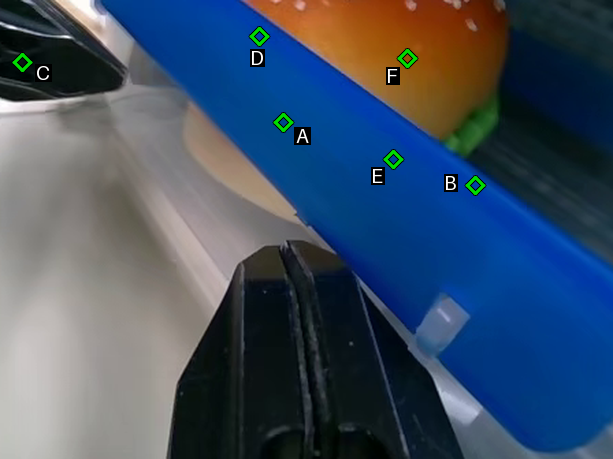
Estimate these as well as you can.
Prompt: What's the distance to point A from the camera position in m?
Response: 0.092 m.

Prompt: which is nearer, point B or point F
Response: Point B.

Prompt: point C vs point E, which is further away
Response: Point C.

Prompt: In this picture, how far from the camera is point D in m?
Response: 0.094 m.

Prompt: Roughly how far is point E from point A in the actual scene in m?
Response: 0.022 m.

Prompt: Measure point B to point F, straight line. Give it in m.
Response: 0.067 m.

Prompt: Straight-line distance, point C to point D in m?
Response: 0.073 m.

